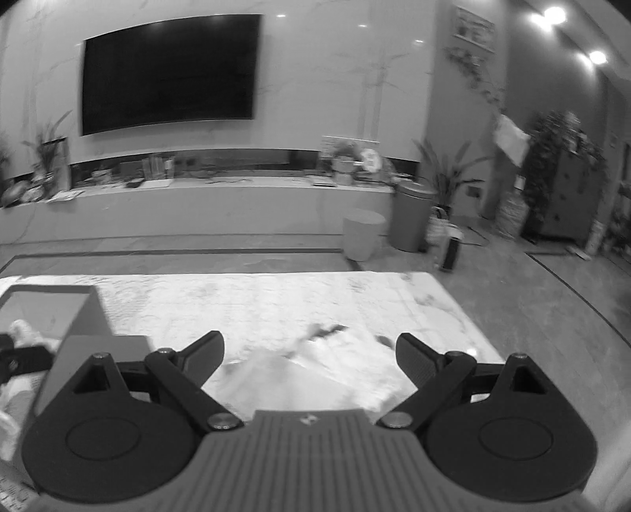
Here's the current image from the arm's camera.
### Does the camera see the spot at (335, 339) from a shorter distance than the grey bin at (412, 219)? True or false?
true

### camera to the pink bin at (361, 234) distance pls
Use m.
1.46 m

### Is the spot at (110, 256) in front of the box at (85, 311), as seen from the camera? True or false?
false

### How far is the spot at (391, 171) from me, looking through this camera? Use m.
1.87 m

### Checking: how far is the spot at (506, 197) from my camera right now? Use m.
2.05 m

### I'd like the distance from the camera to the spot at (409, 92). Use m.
1.66 m

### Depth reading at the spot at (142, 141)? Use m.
1.53 m

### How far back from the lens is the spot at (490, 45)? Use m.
1.48 m

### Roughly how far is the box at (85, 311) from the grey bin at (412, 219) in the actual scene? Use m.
1.62 m

